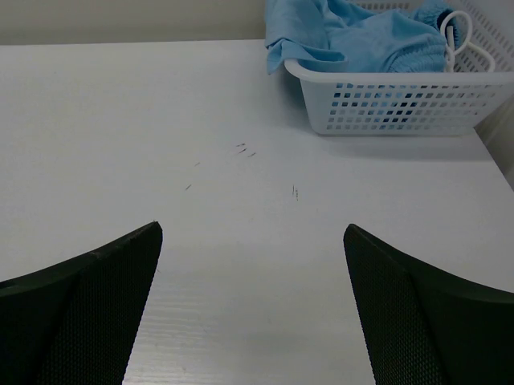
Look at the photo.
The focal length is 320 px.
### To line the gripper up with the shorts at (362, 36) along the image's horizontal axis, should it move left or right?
Right.

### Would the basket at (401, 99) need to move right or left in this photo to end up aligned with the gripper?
Left.

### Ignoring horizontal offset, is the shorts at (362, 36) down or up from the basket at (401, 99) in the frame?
Up.

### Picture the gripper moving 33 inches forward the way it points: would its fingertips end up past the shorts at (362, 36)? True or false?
True.

